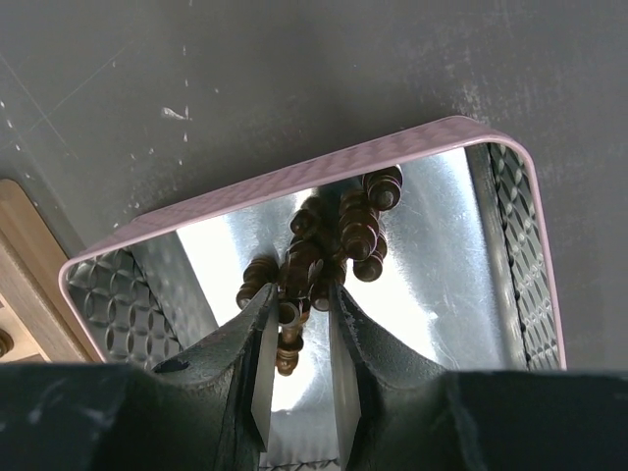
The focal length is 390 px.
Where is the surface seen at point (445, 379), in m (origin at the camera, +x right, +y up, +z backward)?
(0.012, -0.013, -0.035)

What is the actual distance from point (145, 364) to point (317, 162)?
125 mm

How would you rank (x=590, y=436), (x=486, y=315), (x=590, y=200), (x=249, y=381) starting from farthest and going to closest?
(x=486, y=315), (x=590, y=200), (x=249, y=381), (x=590, y=436)

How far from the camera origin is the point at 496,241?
164 mm

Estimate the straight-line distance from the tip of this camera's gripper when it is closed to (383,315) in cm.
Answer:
5.5

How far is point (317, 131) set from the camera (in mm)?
160

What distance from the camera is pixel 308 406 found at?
0.706ft

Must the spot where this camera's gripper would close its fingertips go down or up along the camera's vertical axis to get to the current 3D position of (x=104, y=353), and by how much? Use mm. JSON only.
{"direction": "down", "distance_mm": 28}

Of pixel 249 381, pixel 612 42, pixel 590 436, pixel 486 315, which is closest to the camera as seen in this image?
pixel 590 436

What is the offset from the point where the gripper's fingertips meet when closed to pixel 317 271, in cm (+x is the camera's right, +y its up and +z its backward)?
(0.5, 0.7, -1.1)

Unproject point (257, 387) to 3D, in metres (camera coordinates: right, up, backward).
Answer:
(-0.013, -0.033, -0.086)

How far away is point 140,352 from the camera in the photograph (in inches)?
7.10

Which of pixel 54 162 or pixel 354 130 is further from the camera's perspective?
pixel 54 162

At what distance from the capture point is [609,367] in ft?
0.599

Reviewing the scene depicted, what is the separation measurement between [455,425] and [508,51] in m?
0.149

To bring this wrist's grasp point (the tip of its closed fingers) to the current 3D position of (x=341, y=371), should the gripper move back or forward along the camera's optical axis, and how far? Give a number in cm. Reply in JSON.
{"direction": "back", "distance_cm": 5.3}

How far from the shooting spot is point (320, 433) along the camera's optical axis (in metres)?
0.222

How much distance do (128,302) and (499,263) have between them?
0.560ft

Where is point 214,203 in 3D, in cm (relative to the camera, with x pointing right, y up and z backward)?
(-3.6, 1.3, -14.0)

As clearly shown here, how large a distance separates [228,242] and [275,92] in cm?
7.2

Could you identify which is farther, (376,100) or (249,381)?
(376,100)

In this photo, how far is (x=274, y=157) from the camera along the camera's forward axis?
16.7 centimetres

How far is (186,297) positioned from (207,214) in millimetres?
86

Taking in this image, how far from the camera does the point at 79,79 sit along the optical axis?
0.165 metres

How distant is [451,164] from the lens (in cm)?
15.5

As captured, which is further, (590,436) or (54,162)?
(54,162)

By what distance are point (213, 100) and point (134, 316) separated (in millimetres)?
107
